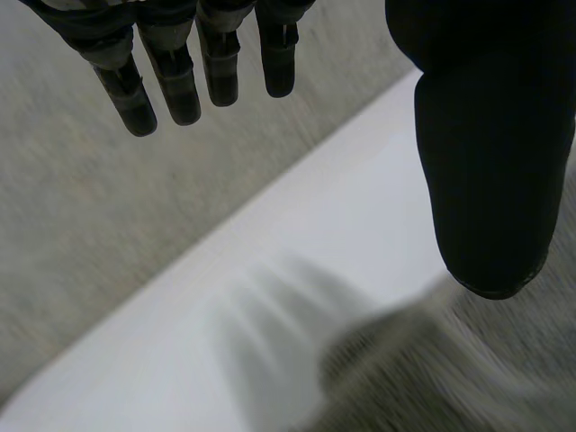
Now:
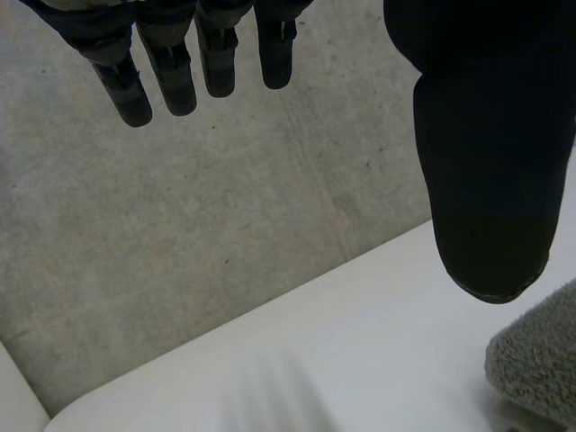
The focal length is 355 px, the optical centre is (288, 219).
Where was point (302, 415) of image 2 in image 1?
[327, 295]
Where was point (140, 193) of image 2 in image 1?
[33, 104]
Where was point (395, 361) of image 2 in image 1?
[419, 208]
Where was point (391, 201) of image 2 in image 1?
[347, 75]
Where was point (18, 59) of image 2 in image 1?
out of view
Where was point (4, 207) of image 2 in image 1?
out of view
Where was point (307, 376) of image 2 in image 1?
[314, 259]
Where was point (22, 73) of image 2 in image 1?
out of view
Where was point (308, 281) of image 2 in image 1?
[274, 183]
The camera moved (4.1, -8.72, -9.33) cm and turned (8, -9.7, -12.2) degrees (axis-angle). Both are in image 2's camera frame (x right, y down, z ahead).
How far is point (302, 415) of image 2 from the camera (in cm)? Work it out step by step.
Match in image 1: (327, 295)
Lens distortion: small
Without the rotation = (327, 295) rotated by (-8, 9.7, 12.2) degrees = (368, 366)
Parallax in x = 368 - 302 = 66 px
Pixels from centre = 368 - 288 = 80 px
Depth = (focal length · move right - pixels from centre · move ahead) / parallax = (355 · 4.1 - 80 · (-9.33)) / 66 = (1455.5 - (-746.4)) / 66 = 2201.9 / 66 = 33.4 cm
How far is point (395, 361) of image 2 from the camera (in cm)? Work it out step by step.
Match in image 1: (419, 208)
Lens distortion: small
Without the rotation = (419, 208) rotated by (-8, 9.7, 12.2) degrees = (488, 296)
Parallax in x = 488 - 395 = 93 px
Pixels from centre = 488 - 288 = 200 px
Depth = (focal length · move right - pixels from centre · move ahead) / parallax = (355 · 4.1 - 200 · (-9.33)) / 93 = (1455.5 - (-1866)) / 93 = 3321.5 / 93 = 35.7 cm
